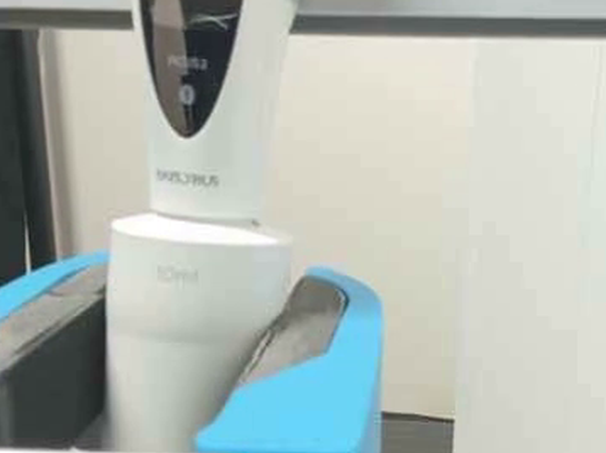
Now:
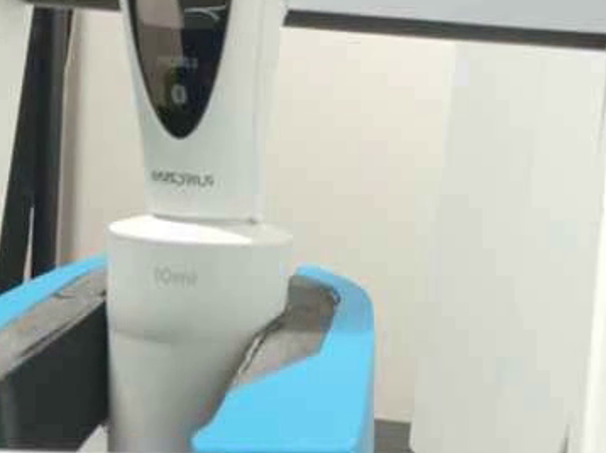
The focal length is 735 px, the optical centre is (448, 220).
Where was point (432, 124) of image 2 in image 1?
[451, 68]
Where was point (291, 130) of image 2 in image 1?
[295, 87]
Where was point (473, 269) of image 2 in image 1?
[519, 290]
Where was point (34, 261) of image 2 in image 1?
[30, 256]
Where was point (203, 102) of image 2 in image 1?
moved
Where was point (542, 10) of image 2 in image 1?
out of view
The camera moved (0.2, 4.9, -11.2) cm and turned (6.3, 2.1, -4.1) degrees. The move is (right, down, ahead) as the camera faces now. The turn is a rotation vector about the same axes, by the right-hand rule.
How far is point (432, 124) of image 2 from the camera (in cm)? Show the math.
Same point in image 1: (451, 68)
Lens distortion: small
Without the rotation = (451, 68) rotated by (-6.3, -2.1, 4.1) degrees = (432, 150)
Shift in y = 150 − 124 = 26 px
Pixels from centre = 150 − 220 = -70 px
Depth = (focal length × move down − pixels from centre × move ahead) ÷ shift = (735 × 4.9 − (-70) × (-11.2)) ÷ 26 = (3601.5 − 784) ÷ 26 = 2817.5 ÷ 26 = 108.4 cm
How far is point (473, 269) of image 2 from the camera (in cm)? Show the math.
Same point in image 1: (519, 290)
Lens distortion: small
Without the rotation = (519, 290) rotated by (-6.3, -2.1, 4.1) degrees = (485, 376)
Shift in y = 376 − 269 = 107 px
Pixels from centre = 376 − 220 = 156 px
Depth = (focal length × move down − pixels from centre × move ahead) ÷ shift = (735 × 4.9 − 156 × (-11.2)) ÷ 107 = (3601.5 − (-1747.2)) ÷ 107 = 5348.7 ÷ 107 = 50.0 cm
